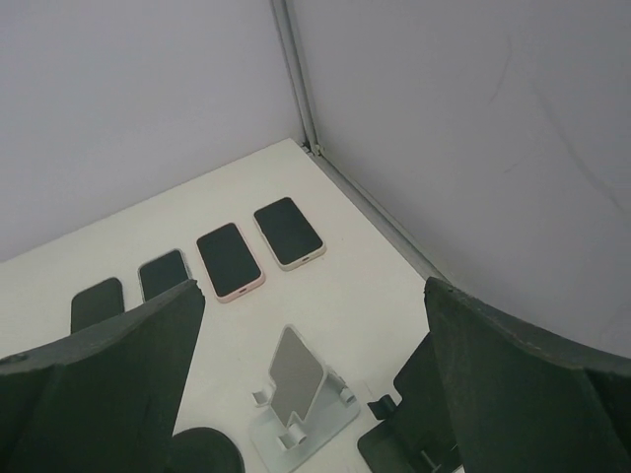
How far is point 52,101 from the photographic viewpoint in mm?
606

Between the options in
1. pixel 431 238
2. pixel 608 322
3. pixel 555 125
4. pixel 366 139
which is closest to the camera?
pixel 555 125

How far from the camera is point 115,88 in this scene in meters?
0.63

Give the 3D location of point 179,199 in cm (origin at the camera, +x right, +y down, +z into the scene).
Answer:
(-26.3, -8.1, 73.8)

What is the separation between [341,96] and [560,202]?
399mm

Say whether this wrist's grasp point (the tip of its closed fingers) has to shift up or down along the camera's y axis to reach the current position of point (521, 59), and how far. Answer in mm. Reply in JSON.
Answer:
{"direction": "up", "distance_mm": 155}

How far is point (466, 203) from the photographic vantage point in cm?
43.0

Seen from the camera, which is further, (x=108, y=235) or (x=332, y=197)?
(x=108, y=235)

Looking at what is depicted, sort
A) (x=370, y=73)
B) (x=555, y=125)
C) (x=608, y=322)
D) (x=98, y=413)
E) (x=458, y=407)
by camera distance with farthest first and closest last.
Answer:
(x=370, y=73), (x=608, y=322), (x=555, y=125), (x=458, y=407), (x=98, y=413)

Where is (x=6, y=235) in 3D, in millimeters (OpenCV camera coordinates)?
(-566, -12, 695)

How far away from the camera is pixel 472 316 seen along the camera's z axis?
0.10 m

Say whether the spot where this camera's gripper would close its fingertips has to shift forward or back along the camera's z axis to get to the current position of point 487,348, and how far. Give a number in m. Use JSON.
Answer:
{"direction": "back", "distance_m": 0.054}

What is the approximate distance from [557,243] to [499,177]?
7.9 cm

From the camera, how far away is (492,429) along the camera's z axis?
0.09 m

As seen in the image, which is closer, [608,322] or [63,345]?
[63,345]

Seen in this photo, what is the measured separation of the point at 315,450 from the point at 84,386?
0.35m

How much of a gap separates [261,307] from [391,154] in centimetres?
28.0

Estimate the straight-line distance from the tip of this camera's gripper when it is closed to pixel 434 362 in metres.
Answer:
0.19

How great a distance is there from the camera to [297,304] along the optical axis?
0.51 metres

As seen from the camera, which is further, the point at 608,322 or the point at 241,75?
the point at 241,75

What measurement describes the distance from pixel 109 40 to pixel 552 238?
66.3cm

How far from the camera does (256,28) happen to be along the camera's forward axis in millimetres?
669

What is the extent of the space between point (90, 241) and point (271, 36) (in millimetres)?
498

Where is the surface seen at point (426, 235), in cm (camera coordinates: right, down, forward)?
(15.7, -1.0, 55.1)

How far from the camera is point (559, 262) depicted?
1.121 ft

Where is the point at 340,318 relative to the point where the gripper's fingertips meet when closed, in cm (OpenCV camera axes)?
(3.1, 7.9, 33.2)

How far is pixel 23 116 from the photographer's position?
0.60 m
